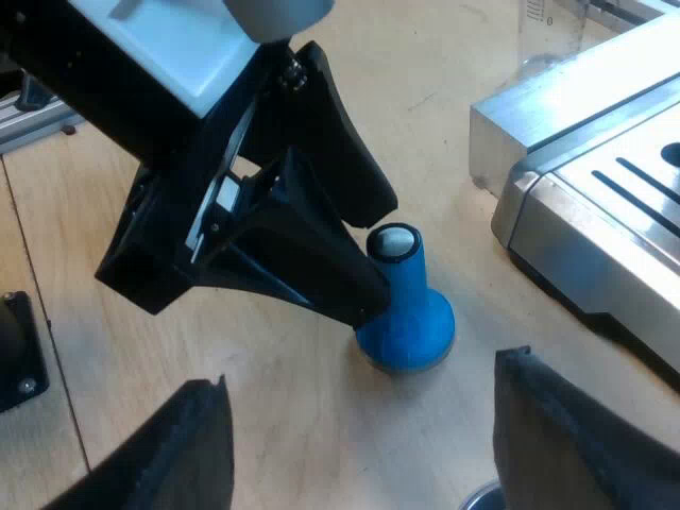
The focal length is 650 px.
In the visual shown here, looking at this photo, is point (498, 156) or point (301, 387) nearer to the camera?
point (301, 387)

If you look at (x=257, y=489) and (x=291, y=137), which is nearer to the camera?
(x=291, y=137)

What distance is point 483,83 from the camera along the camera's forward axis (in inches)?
18.60

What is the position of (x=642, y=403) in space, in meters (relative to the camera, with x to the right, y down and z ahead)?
(0.130, 0.061, 0.291)

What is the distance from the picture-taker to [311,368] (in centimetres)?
32.8

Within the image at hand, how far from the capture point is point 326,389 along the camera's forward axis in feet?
1.044

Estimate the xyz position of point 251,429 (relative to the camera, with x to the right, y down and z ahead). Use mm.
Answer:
(-47, 77, 309)

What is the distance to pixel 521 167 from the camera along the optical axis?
328 mm

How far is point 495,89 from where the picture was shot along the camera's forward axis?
46.5 centimetres

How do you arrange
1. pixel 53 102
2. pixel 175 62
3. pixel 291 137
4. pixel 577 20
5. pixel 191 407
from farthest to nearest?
pixel 53 102 > pixel 577 20 > pixel 291 137 > pixel 175 62 > pixel 191 407

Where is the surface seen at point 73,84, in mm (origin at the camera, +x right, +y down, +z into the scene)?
(-82, -54, 195)

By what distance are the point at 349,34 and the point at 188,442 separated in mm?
498

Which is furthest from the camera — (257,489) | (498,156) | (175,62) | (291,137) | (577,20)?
(577,20)

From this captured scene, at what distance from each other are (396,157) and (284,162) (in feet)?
0.799

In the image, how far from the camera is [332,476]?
28.8 centimetres

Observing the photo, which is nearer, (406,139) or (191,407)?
(191,407)

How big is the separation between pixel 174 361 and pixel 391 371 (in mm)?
115

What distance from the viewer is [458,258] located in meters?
0.363

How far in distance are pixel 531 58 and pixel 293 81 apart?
10.34 inches

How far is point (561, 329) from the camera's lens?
0.323 metres

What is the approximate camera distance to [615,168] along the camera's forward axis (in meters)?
0.312

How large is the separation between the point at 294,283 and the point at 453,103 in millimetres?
278

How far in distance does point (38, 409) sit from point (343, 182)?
0.199 meters
